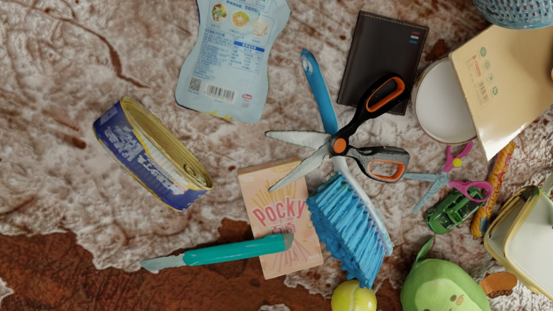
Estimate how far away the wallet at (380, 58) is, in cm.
66.5
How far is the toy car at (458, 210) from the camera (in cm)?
73.9
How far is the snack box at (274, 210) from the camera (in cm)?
68.9
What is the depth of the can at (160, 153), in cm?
60.7
